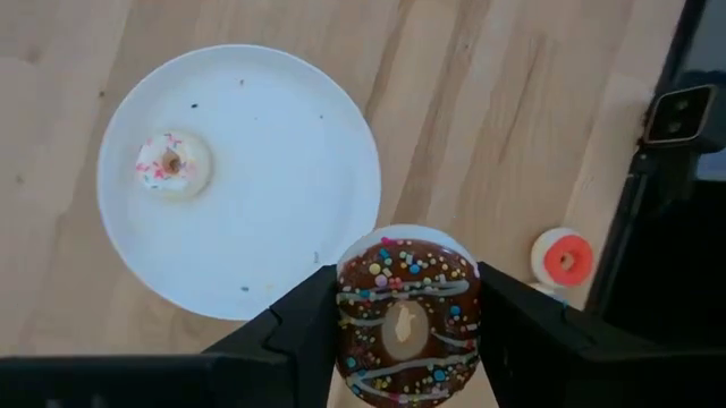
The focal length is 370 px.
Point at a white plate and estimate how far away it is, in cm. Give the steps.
Location: (222, 248)
Edge pixels: (117, 251), (349, 97)
Size in pixels = √((349 - 117)² + (251 - 97)²) = 278 px
Physical size ≈ 19.7 cm
Distance from the camera = focal length · physical size / size in pixels = 370 · 19.7 / 278 = 26.2 cm
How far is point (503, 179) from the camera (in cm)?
30.1
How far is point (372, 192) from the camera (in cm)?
27.4
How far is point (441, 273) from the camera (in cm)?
8.8
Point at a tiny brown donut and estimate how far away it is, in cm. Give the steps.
Location: (410, 283)
Edge pixels: (339, 323), (479, 323)
Size in pixels = 479 - 339 = 140 px
Physical size ≈ 3.4 cm
Distance from the camera = focal length · physical size / size in pixels = 370 · 3.4 / 140 = 9.0 cm
